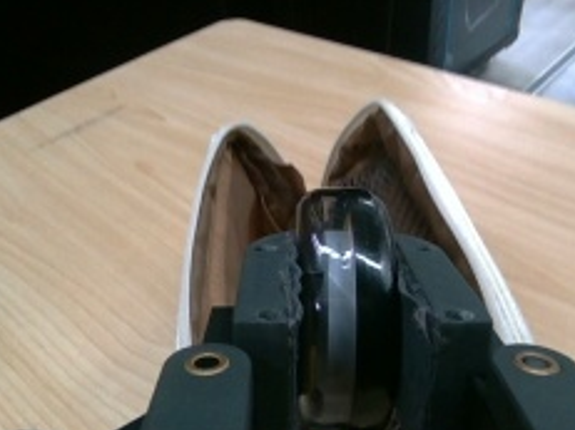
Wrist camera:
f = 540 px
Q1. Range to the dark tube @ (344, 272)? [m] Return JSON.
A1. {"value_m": 0.090}

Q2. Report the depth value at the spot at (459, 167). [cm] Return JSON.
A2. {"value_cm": 36.6}

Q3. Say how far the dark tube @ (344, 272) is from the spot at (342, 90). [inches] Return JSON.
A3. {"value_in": 15.6}

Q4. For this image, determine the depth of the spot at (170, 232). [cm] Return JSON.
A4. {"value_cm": 33.9}

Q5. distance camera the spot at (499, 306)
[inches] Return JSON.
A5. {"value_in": 4.3}

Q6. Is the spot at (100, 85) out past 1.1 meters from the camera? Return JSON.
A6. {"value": false}

